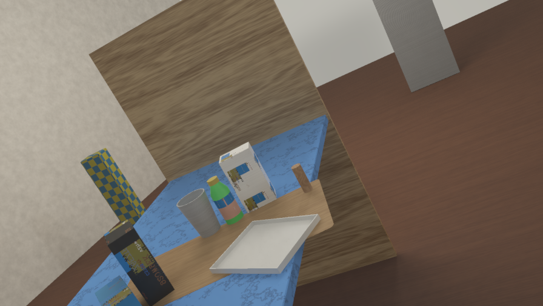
Q: Tell me how far it is between the cylinder at pixel (x=302, y=178) and the cup at pixel (x=199, y=212). [m]
A: 0.28 meters
Q: Q: distance between the spot at (x=240, y=218) and the box at pixel (x=248, y=177) (m)?
A: 0.11 meters
Q: is the tray at pixel (x=265, y=246) further away than 0.8 meters from cam
A: yes
